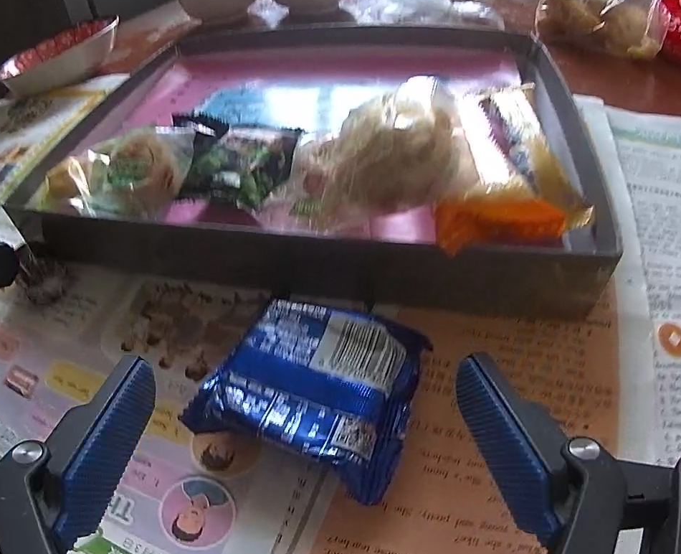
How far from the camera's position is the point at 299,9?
44.1cm

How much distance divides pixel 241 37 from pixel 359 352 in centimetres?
29.8

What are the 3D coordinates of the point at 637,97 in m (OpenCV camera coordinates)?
(0.250, -0.140, 0.282)

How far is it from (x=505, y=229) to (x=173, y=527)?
15.6cm

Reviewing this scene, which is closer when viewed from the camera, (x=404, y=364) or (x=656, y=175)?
(x=404, y=364)

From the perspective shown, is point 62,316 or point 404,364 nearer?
point 404,364

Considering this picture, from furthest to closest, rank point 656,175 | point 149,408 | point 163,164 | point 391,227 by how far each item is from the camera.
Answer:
point 656,175
point 163,164
point 391,227
point 149,408

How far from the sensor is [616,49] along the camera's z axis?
0.33 meters

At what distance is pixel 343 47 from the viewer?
31.2 cm

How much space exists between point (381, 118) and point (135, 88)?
246 mm

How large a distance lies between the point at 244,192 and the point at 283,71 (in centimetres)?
17.0

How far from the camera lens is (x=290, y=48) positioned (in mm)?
319

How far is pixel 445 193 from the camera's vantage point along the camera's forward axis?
139 mm

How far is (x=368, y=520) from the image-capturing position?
0.418ft

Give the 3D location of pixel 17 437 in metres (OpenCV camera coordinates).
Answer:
(-0.139, 0.074, 0.146)

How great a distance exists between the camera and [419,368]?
0.502 feet

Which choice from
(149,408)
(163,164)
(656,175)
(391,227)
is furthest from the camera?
(656,175)

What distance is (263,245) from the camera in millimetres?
163

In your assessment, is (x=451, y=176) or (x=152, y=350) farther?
(x=152, y=350)

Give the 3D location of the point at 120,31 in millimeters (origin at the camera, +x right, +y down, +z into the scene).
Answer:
(-342, -382, 550)

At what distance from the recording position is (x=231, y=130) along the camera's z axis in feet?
0.71

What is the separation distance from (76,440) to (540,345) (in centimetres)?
15.8

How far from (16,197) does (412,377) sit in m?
0.23
